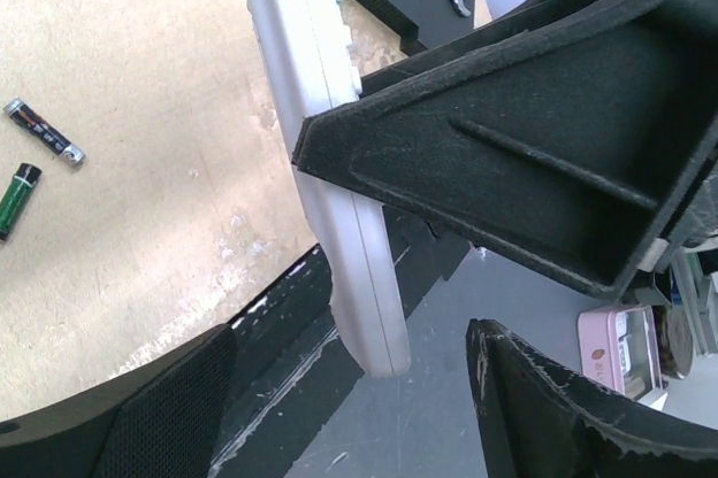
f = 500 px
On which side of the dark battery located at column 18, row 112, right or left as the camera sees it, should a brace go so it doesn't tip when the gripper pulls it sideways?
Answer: Right
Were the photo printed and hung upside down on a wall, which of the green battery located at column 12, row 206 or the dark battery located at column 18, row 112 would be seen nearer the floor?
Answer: The dark battery
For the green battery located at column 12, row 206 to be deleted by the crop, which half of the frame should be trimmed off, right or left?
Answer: Left
